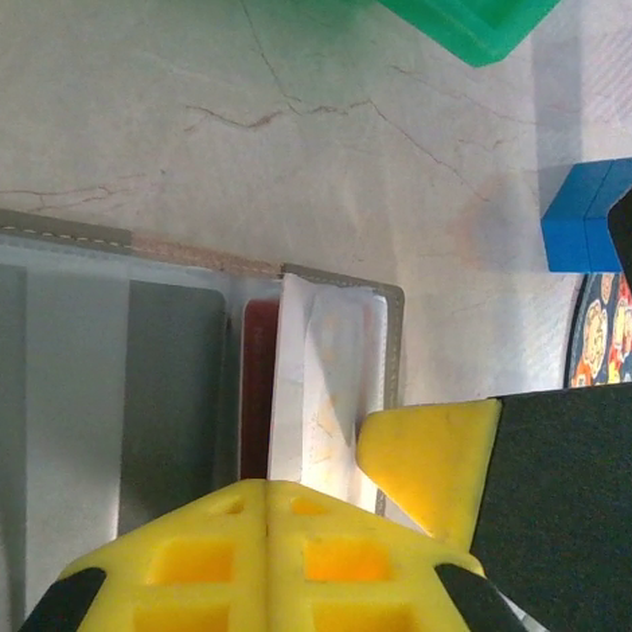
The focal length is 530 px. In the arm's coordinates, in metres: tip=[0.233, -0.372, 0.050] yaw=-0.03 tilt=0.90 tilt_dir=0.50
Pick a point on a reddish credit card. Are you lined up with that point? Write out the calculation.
Reddish credit card: at (260, 312)
Going straight down, the gripper lands at: (170, 473)
Gap right in the picture: about 0.022 m
Gap up in the picture: about 0.034 m
Picture right, in the arm's axes = (cos(yaw), sin(yaw)) = (cos(-0.03), sin(-0.03)) = (1.000, -0.030)
Picture up, in the arm's axes = (-sin(yaw), cos(yaw)) = (0.030, 1.000)
Move = gap right * picture right + gap up * picture up = 0.022 * (1.000, -0.030) + 0.034 * (0.030, 1.000) = (0.023, 0.033) m
Goal = tip + move = (0.233, -0.372) + (0.023, 0.033) = (0.256, -0.339) m
Length of the move = sqrt(0.023^2 + 0.033^2) = 0.040 m
Lined up (within 0.02 m)? 0.040 >= 0.02, so no
